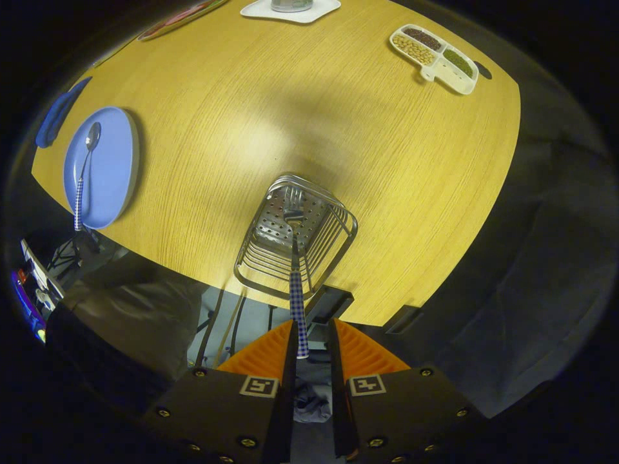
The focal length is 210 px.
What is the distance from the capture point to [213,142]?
0.700 feet

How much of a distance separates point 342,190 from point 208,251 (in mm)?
201

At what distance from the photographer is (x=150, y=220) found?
0.775ft

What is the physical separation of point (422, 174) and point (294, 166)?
0.175 metres

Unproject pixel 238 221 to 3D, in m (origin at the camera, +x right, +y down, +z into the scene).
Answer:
(-0.090, -0.016, 0.258)

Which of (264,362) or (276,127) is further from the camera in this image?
(276,127)

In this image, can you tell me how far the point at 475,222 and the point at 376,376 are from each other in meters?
0.372

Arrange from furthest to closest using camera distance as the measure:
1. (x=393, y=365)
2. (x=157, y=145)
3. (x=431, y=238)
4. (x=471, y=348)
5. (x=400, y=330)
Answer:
1. (x=471, y=348)
2. (x=400, y=330)
3. (x=431, y=238)
4. (x=157, y=145)
5. (x=393, y=365)

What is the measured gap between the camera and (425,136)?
0.768 ft

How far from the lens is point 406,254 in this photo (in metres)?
0.308

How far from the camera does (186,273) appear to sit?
276 mm

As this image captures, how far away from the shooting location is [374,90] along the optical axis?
0.203 metres

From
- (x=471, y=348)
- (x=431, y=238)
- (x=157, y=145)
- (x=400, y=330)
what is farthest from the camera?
(x=471, y=348)

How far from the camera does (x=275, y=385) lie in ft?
0.200

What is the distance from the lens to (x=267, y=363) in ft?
0.275

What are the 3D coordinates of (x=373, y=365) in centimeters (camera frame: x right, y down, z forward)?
(3.0, 7.3, 7.8)

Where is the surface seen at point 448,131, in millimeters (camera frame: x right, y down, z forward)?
(204, -176, 231)

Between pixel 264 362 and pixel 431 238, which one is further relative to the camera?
pixel 431 238

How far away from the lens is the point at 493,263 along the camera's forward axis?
1.275 ft

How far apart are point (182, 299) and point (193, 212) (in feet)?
1.140

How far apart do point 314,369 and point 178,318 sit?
0.660 m

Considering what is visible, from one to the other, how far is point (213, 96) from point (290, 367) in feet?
1.002

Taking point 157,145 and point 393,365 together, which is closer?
point 393,365
